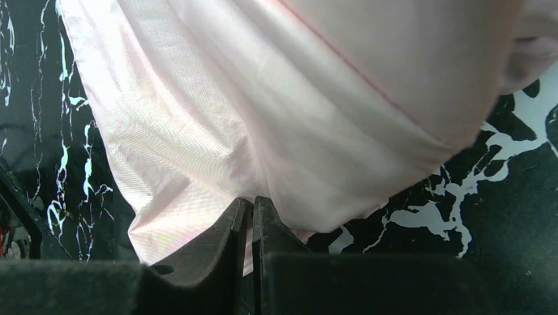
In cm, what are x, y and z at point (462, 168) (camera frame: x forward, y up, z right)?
(10.8, -0.3, 5.6)

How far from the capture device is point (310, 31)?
0.394 feet

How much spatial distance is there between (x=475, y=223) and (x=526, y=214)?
0.013 meters

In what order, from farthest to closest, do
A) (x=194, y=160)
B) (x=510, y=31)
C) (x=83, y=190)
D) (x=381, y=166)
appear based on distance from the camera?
(x=83, y=190)
(x=194, y=160)
(x=381, y=166)
(x=510, y=31)

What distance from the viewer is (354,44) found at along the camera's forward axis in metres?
0.114

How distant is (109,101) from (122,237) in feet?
0.298

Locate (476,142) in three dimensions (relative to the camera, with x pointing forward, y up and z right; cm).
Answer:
(10.6, 0.4, 5.8)

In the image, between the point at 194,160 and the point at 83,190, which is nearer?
the point at 194,160

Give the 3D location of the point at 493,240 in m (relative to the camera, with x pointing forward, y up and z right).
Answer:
(0.106, -0.025, 0.064)

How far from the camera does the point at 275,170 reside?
0.462 feet

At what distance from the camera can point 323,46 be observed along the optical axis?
0.388ft

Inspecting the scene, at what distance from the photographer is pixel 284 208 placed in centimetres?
14.1

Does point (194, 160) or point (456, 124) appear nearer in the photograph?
point (456, 124)

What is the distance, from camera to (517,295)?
0.105m

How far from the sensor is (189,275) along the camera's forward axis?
0.222ft

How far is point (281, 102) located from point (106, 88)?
0.115 meters

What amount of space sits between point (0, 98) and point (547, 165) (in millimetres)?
392

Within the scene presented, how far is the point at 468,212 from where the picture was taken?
0.109 metres

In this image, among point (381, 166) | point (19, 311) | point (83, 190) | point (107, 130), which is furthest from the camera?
point (83, 190)

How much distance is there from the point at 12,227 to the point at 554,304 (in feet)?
1.334

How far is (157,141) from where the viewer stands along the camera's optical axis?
0.567 feet

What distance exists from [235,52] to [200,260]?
0.084m
